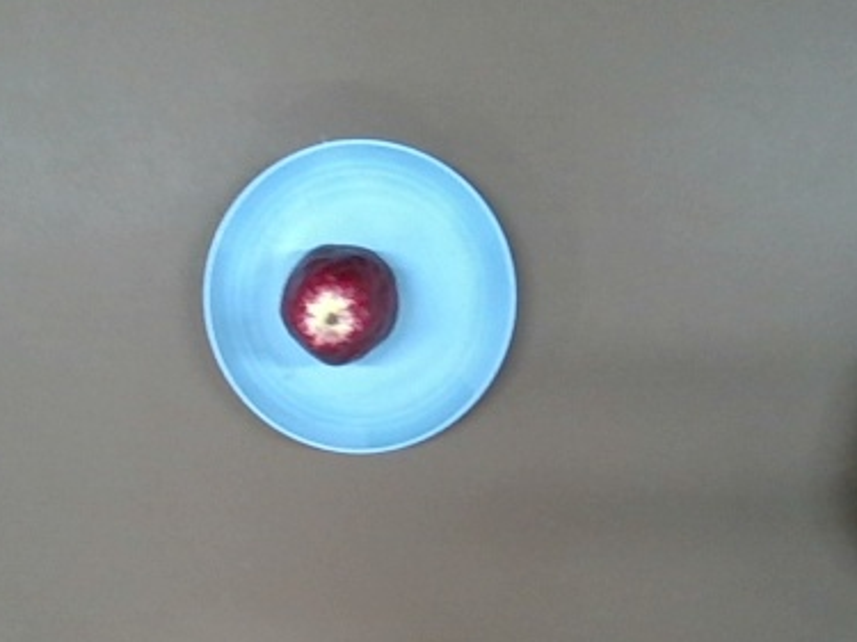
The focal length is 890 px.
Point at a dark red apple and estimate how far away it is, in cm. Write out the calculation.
Position in the image: (341, 300)
Edges: (300, 261), (381, 342)
Apparent span = √((381 - 300)² + (342 - 261)²) = 115 px
Actual span ≈ 6.8 cm
Distance from the camera = focal length · actual span / apparent span = 890 · 6.8 / 115 = 52.6 cm
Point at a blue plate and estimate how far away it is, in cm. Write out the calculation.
Position in the image: (382, 197)
Edges: (204, 295), (515, 295)
Apparent span = 515 - 204 = 311 px
Actual span ≈ 20.2 cm
Distance from the camera = focal length · actual span / apparent span = 890 · 20.2 / 311 = 57.8 cm
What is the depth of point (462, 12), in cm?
54.9
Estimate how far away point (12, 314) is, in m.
0.609
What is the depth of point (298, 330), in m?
0.524
